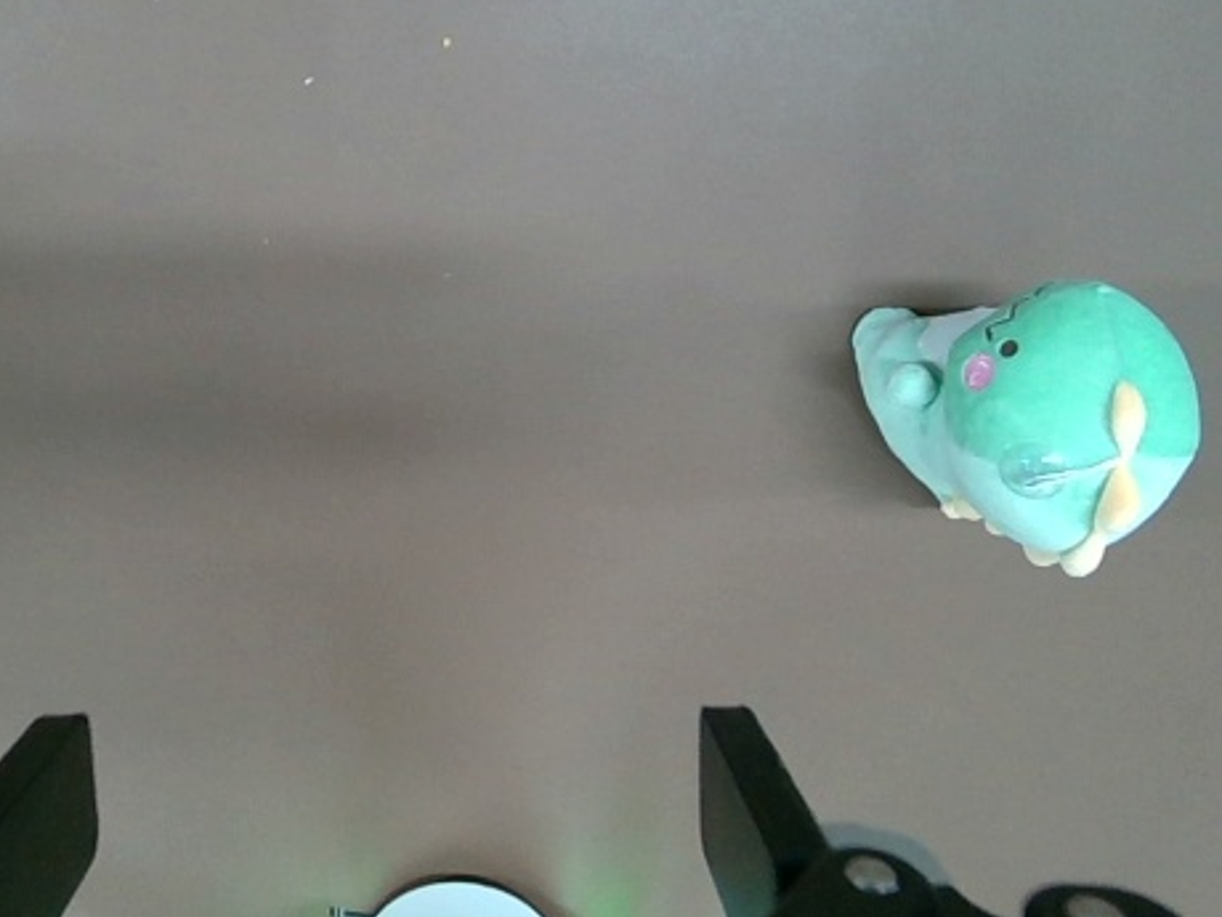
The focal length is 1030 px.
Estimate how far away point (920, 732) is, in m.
0.67
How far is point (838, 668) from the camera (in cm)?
66.2
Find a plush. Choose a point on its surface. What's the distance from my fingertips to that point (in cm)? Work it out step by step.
Where the fingertips would meet: at (398, 729), depth ≈ 16.4 cm
Plush: at (1040, 410), depth ≈ 44.3 cm
Forward = object depth - fingertip depth = 44.3 - 16.4 = 27.9 cm
Right of the fingertips ≈ 26.0 cm
Down from the fingertips ≈ -3.6 cm
Distance = √(forward² + right² + down²) = √(27.9² + 26.0² + (-3.6)²) = 38.3 cm
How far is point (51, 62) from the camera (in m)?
0.60
